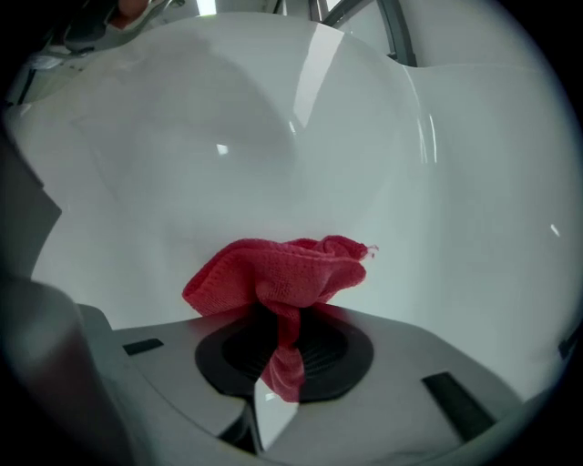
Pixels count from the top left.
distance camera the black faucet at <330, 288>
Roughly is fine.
Can't see any black faucet.
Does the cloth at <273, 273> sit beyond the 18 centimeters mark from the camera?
Nope.
